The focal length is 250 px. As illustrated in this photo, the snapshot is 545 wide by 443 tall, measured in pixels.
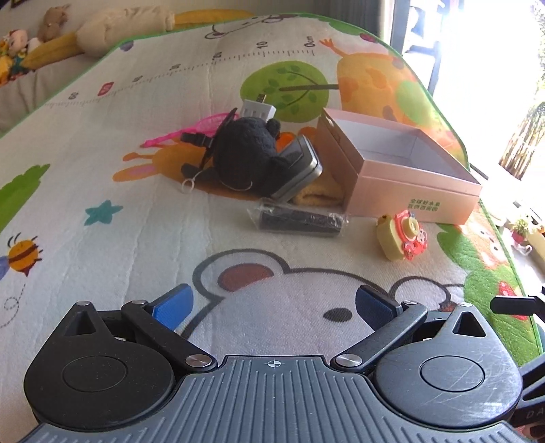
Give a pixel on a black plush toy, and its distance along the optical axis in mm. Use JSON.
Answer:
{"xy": [245, 153], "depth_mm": 253}

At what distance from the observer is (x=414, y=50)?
2.096 metres

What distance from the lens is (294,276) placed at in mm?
198

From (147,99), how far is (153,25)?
20.50 inches

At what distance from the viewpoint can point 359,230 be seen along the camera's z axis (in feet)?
0.835

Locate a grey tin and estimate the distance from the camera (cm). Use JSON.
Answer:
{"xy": [298, 167], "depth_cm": 24.9}

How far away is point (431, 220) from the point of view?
0.281 metres

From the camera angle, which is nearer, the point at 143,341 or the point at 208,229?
the point at 143,341

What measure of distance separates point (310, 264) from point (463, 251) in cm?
20.8

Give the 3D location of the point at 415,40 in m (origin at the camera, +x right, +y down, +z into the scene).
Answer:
(1.571, -2.032, 1.922)

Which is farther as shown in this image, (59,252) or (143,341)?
(59,252)

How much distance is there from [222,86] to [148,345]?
18.59 inches

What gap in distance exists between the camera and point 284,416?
1.60 inches

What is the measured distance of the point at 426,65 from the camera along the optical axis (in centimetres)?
205.4

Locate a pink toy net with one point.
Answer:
[201, 128]

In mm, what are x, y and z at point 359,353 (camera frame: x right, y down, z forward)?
(25, 37, 63)

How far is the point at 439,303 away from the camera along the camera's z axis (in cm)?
18.5

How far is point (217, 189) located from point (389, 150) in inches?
12.86

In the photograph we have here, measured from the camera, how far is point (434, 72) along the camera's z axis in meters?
1.976

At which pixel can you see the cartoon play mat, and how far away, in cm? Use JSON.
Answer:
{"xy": [136, 222], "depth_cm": 22.3}

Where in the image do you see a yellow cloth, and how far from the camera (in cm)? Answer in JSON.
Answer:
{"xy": [317, 196], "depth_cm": 27.2}

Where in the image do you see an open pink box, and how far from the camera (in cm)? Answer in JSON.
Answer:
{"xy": [409, 177], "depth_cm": 24.5}

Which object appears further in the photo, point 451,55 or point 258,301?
point 451,55
